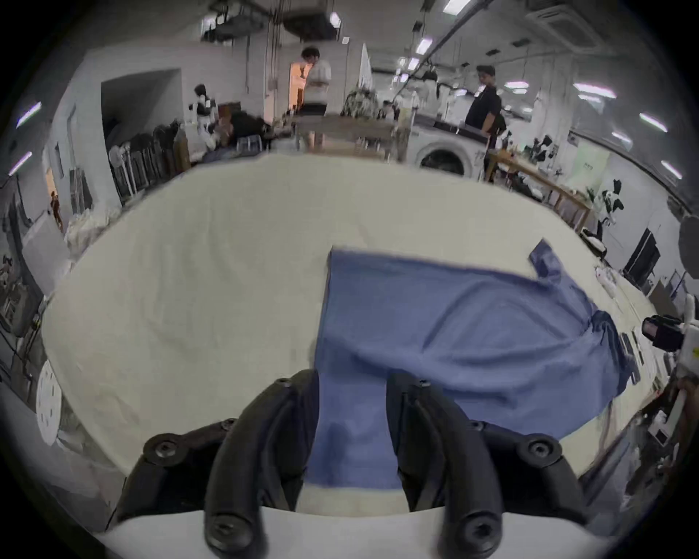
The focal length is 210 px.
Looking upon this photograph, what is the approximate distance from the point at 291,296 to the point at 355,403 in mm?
154

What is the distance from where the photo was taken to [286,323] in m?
0.24

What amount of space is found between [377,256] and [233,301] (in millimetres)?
228

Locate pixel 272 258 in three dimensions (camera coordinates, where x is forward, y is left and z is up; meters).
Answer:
(0.308, 0.121, 0.034)

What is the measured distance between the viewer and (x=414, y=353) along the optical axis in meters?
0.23

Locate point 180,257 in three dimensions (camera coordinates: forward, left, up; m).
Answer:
(0.285, 0.299, 0.040)

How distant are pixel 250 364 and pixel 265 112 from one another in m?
6.43

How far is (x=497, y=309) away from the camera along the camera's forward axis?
282 mm

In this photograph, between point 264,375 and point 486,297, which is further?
point 486,297

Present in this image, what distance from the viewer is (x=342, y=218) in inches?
16.53

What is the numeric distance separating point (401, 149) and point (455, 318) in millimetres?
1478

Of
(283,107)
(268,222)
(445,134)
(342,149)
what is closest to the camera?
(268,222)

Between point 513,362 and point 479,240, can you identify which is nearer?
point 513,362

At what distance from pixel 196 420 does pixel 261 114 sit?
20.944ft

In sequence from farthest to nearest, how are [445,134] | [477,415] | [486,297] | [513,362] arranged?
[445,134] > [486,297] > [513,362] > [477,415]

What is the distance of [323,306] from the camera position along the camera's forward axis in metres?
0.26

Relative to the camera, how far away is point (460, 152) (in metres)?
1.16

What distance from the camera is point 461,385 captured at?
0.641 feet

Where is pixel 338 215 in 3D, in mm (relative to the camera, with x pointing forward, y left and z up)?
(428, 25, 139)

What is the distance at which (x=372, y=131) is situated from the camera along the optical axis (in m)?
1.27

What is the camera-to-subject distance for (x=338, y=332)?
0.24 m

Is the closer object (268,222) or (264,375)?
(264,375)

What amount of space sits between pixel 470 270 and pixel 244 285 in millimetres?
369
